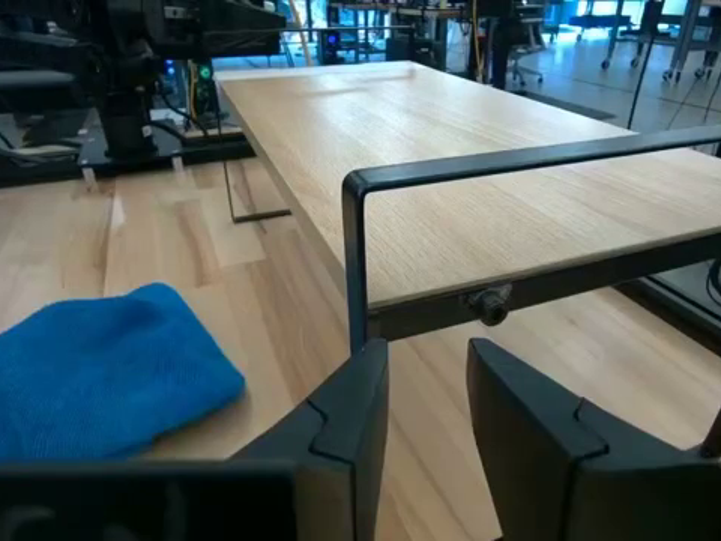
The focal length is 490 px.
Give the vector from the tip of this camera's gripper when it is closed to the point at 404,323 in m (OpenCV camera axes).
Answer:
(-0.005, -0.005, 0.025)

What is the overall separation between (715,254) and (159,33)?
0.514 m

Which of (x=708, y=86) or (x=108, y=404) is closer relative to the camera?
(x=108, y=404)

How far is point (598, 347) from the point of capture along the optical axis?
0.327m

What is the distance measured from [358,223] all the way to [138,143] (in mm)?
645

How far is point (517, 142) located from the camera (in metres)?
0.246

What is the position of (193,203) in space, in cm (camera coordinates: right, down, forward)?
(-19.3, -7.7, 57.3)

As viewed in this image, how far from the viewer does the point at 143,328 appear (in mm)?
300

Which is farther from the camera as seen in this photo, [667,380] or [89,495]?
[667,380]

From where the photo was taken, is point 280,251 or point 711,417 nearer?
point 711,417

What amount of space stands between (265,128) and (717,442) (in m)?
0.295

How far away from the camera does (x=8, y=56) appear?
526 mm

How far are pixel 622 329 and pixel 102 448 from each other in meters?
0.338

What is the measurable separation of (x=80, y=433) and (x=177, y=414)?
0.046 metres

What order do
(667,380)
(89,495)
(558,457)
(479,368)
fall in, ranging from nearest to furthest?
(89,495) < (558,457) < (479,368) < (667,380)

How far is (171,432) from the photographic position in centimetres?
27.8

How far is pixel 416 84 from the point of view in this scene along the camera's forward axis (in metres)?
0.385

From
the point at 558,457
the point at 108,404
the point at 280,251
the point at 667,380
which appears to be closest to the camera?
the point at 558,457

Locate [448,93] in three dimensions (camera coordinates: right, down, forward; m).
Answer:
(0.065, -0.130, 0.355)

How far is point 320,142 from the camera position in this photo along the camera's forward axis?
0.248 meters

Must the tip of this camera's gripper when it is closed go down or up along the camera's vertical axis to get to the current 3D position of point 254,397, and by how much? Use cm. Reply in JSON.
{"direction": "down", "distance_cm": 5.9}

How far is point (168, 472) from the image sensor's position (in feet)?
0.116

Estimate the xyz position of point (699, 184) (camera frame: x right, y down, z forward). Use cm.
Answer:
(14.0, -3.6, 19.1)

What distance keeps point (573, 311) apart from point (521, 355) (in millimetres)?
72

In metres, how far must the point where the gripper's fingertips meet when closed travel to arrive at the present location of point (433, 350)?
0.230

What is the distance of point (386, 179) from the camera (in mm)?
107

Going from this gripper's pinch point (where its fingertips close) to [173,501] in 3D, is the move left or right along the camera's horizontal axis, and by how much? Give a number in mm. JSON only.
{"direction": "left", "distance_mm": 31}
